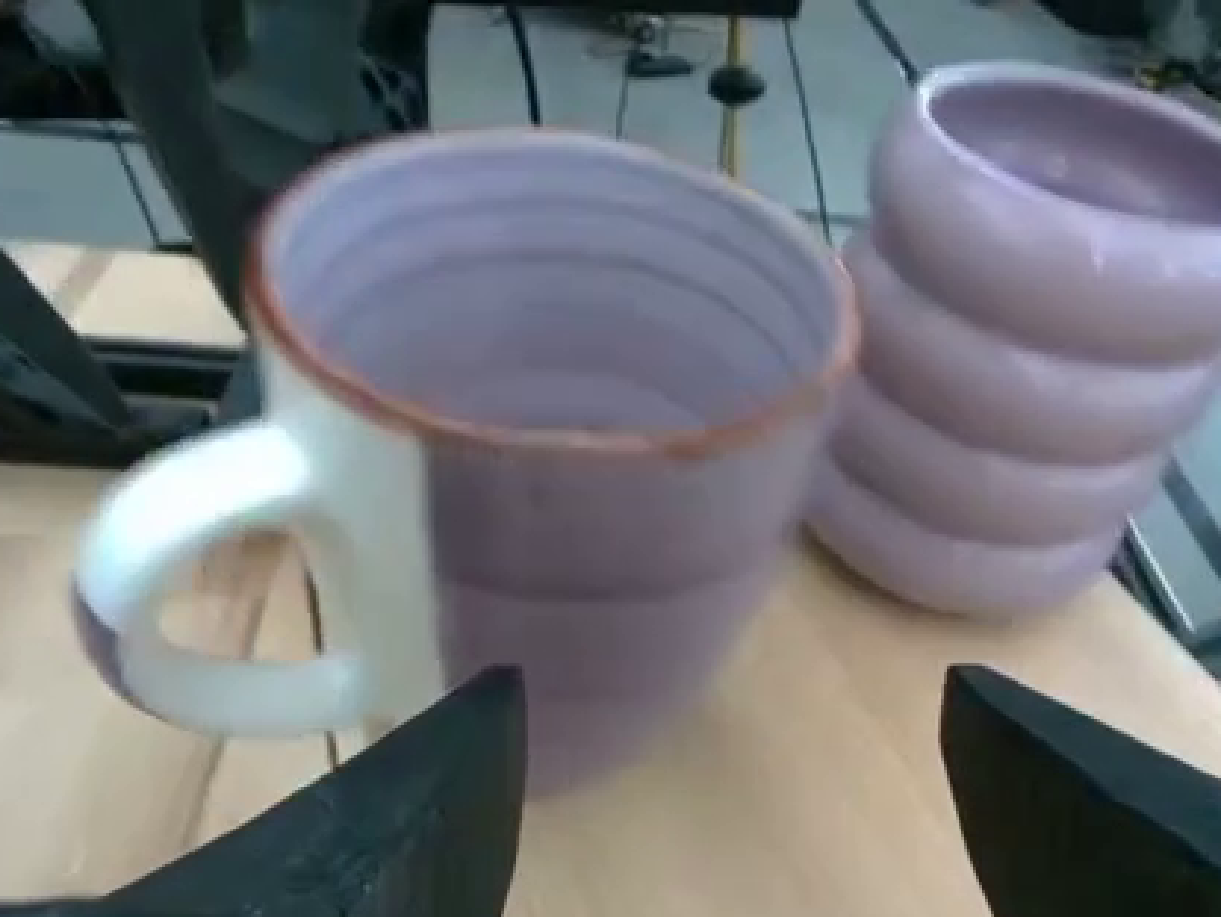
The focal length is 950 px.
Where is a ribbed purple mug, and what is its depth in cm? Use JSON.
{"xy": [1063, 296], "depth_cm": 17.3}
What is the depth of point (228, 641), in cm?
37.7
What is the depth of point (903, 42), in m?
3.458
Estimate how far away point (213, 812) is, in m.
0.327
